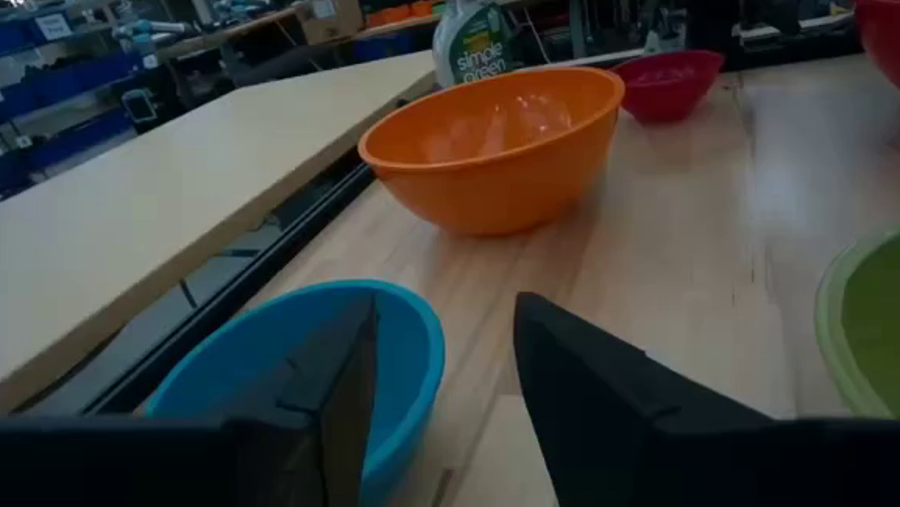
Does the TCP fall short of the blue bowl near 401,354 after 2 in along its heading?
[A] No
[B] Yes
B
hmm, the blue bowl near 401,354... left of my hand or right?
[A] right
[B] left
B
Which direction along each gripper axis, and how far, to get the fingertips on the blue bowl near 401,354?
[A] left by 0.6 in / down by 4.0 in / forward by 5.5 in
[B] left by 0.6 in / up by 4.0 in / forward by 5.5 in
A
